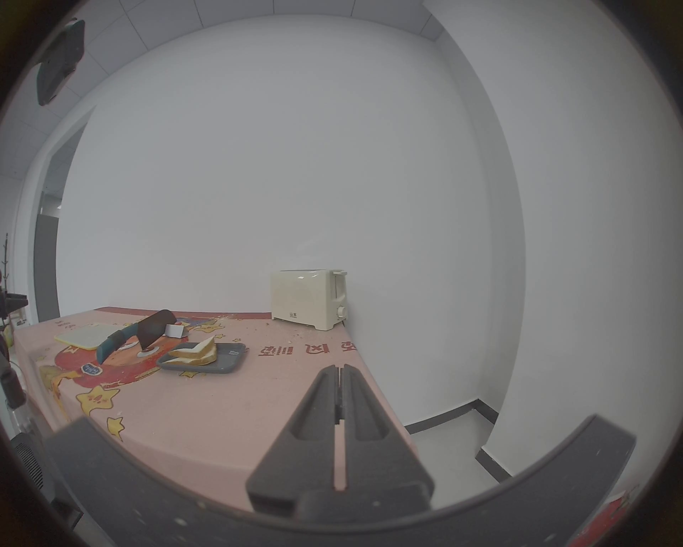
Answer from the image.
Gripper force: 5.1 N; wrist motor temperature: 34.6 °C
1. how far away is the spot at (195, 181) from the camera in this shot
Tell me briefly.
That's 0.612 m.
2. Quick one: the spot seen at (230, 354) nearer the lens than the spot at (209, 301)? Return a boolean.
True
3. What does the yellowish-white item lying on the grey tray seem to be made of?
Bread
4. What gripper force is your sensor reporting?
5.1 N
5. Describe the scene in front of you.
A table with a pink, cartoon-patterned cover stands against a plain white wall. A cream appliance sits near its far edge, and a grey tray with sliced food and a few other items are toward the left. Dark gripper jaws reach in from the bottom of the view.
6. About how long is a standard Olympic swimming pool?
A standard Olympic swimming pool is 50 meters long.
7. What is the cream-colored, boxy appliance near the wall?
A toaster
